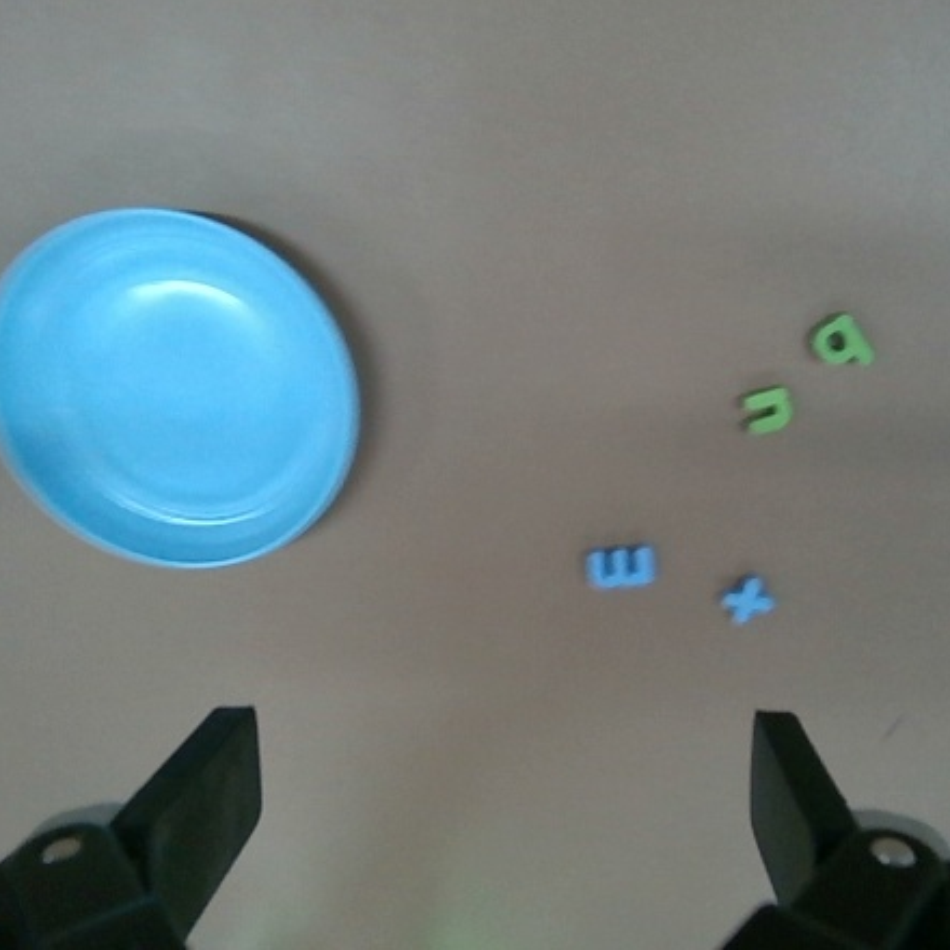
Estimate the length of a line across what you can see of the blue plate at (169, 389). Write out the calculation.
Physical size ≈ 19.7 cm
Edges: (167, 210), (167, 564)
Apparent size = 564 - 210 = 354 px
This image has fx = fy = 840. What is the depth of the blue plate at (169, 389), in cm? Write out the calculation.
Depth = focal length * physical size / apparent size = 840 * 19.7 / 354 = 46.7 cm
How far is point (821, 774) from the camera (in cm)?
12.6
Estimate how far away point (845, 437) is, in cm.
48.1
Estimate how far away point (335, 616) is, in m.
0.515
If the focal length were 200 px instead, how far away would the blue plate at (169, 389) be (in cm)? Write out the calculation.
Depth = focal length * physical size / apparent size = 200 * 19.7 / 354 = 11.1 cm
